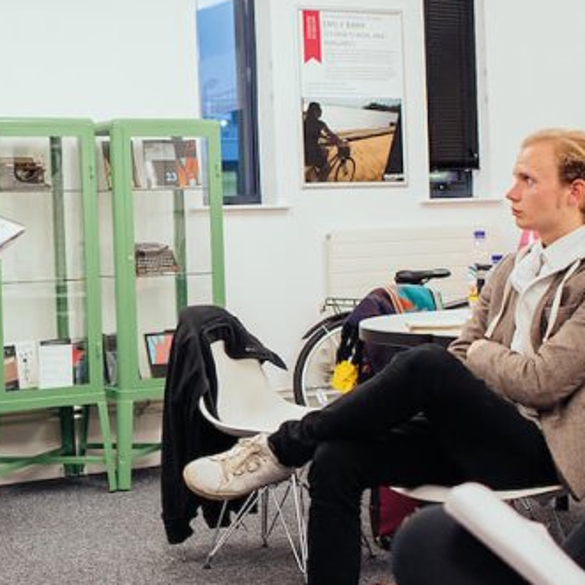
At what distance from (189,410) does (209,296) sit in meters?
1.98

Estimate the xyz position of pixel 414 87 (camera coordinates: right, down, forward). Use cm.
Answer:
(60, -101, 646)

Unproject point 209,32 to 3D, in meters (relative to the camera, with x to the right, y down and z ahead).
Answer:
(-0.39, -1.23, 6.11)

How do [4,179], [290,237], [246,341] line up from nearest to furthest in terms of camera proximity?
[246,341] → [4,179] → [290,237]

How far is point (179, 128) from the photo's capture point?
5.44 m

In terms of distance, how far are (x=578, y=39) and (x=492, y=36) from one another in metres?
0.57

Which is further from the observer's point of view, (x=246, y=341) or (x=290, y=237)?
(x=290, y=237)

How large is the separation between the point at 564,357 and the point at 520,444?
199 mm

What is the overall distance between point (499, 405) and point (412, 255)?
369 centimetres

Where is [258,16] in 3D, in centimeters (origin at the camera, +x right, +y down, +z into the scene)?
(-16, -130, 611)

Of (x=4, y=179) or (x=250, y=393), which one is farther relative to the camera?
(x=4, y=179)

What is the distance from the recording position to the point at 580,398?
2.75 metres

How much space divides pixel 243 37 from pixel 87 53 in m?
0.89

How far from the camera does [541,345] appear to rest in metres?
2.81

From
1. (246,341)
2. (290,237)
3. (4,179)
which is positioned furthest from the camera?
(290,237)

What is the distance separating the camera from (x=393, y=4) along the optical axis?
20.9ft

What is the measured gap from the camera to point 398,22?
21.0 ft

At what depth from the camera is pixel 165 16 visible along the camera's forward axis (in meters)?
5.77

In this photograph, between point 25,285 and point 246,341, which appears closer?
point 246,341

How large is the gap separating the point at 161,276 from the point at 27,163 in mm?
762

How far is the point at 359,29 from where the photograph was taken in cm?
629

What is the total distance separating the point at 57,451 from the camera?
5463 mm

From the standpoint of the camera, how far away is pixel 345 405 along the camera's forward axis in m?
2.75
